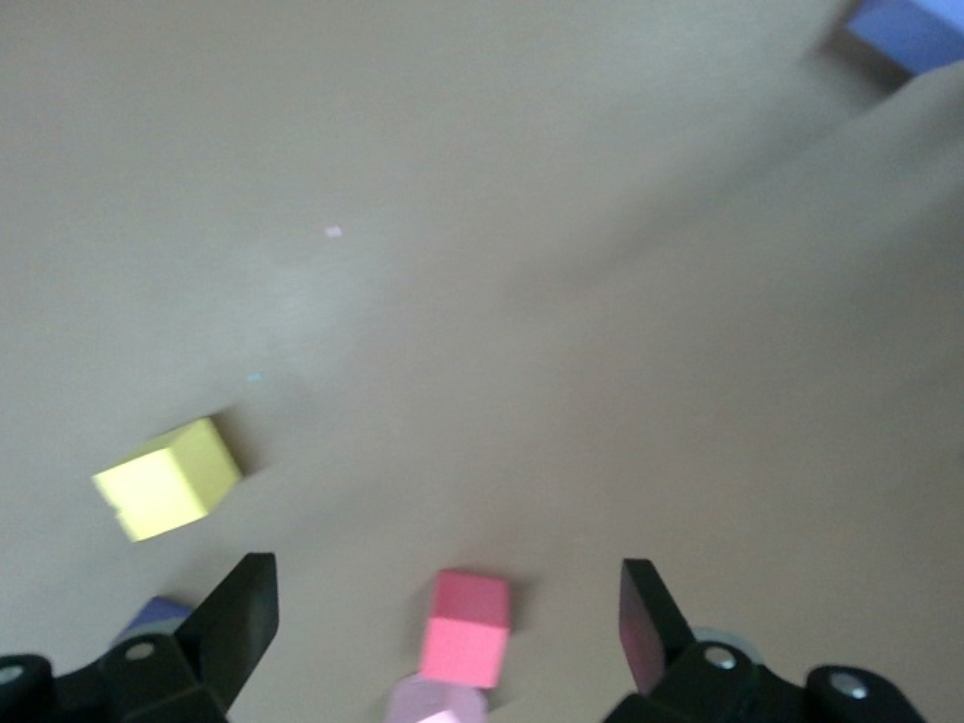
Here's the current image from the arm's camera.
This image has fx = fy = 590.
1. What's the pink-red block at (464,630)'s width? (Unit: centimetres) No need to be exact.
6cm.
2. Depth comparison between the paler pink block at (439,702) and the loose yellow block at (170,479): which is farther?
The paler pink block.
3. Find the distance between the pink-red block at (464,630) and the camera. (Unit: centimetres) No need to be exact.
45cm.
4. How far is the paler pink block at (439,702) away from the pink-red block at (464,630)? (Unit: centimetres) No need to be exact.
9cm.
